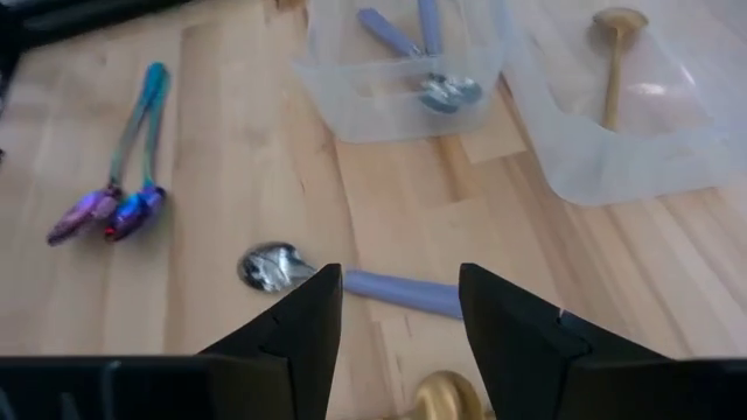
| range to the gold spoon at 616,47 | 11.9 inches |
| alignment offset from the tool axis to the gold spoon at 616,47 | right: 7.4 inches, up: 2.9 inches |
